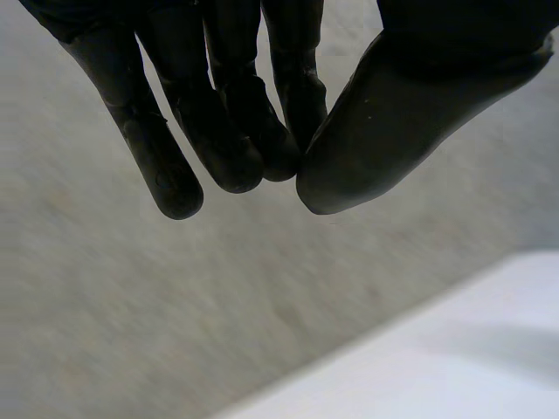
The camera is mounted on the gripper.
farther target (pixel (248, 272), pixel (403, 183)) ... pixel (403, 183)
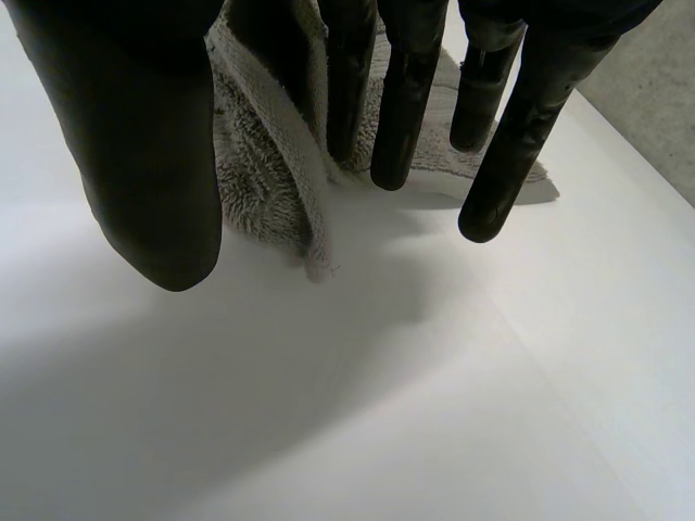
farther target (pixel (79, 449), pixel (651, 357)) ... pixel (651, 357)
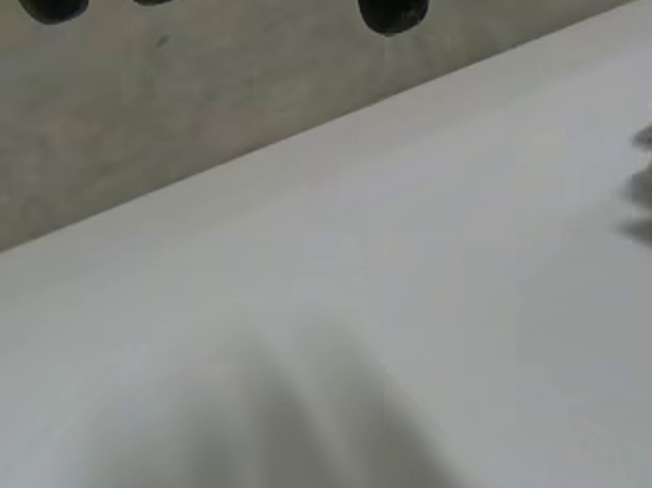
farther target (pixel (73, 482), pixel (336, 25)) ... pixel (336, 25)
